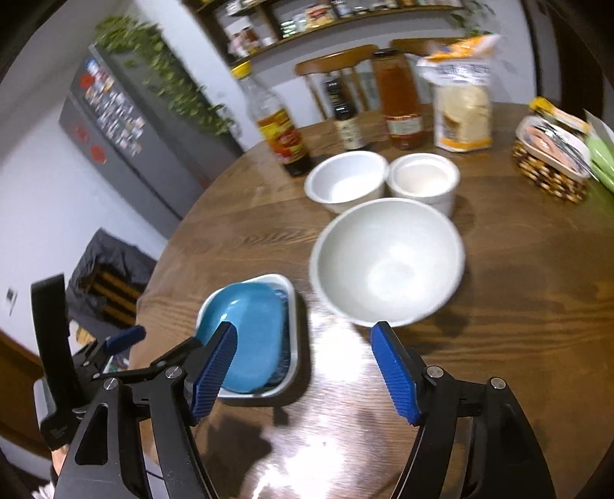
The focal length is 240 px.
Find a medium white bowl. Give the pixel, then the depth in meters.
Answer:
[345, 180], 0.351 meters

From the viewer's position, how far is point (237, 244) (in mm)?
393

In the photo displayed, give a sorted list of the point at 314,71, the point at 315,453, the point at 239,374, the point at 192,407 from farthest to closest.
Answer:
the point at 314,71, the point at 239,374, the point at 315,453, the point at 192,407

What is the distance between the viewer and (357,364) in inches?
8.25

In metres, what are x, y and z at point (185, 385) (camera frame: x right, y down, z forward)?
(-0.043, 0.044, 0.069)

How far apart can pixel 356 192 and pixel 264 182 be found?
22.7cm

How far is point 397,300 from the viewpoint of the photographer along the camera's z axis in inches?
8.79

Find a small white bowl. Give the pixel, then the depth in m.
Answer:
[423,178], 0.257 m

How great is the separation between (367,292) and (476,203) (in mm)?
193

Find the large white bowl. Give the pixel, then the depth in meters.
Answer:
(387, 265), 0.248 meters

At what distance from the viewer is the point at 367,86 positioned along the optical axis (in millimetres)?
991

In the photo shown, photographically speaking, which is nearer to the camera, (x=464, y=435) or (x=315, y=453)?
(x=464, y=435)

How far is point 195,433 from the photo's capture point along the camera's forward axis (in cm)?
22.2

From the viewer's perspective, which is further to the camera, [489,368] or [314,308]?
[314,308]

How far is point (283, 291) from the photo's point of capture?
0.269m

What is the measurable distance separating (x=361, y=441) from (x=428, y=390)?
0.489 ft

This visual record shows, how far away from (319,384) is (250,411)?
87 mm

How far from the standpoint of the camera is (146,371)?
0.403ft

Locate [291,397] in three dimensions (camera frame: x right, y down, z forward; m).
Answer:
(-0.014, 0.138, 0.214)

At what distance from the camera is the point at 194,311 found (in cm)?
34.6
